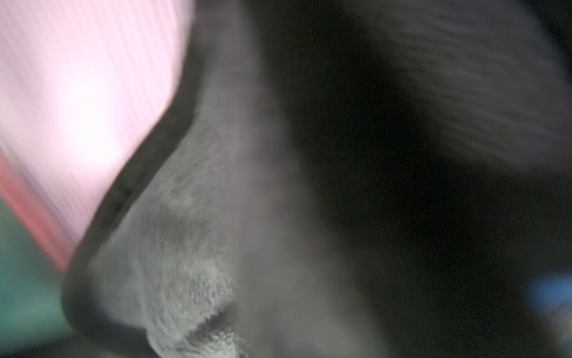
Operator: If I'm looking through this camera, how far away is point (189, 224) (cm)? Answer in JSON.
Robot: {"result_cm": 9.0}
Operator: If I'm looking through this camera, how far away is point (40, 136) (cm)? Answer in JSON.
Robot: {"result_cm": 9.7}
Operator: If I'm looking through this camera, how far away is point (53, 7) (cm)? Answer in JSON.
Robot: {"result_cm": 7.5}
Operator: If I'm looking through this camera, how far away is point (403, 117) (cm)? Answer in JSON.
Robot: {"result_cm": 7.8}
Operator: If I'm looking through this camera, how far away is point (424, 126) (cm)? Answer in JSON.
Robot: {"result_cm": 7.7}
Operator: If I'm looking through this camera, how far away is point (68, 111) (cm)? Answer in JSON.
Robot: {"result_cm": 9.0}
